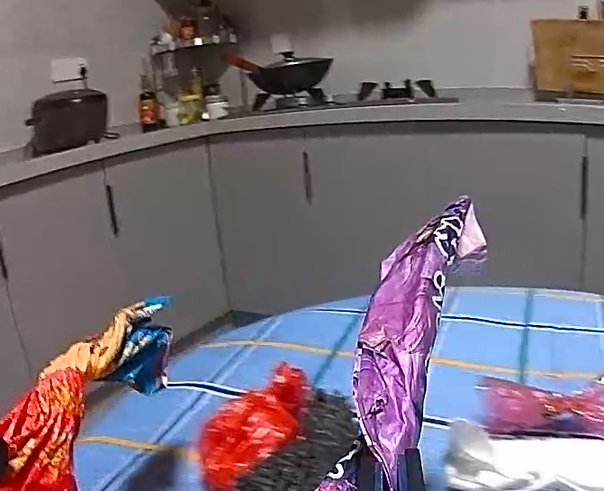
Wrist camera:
1. Work out how far the long purple wrapper @ 401,361 is from the camera's viewpoint. I need it in metres. Tell me briefly.
It's roughly 0.15 m from the lens.
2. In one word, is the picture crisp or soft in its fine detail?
Soft
3. Estimate the camera's range to the red crumpled wrapper @ 252,429. I need it in metres. Tell me briefly.
About 0.31 m from the camera.
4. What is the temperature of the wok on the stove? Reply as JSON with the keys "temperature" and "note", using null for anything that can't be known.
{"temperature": null, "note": "The photo can't show how hot or cold the wok is."}
5. Tell me the distance between the surface at 24,146 and the red crumpled wrapper @ 252,429. I need it in metres. Tell me briefly.
Around 1.96 m, point to point.
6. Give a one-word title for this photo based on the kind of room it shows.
Kitchen
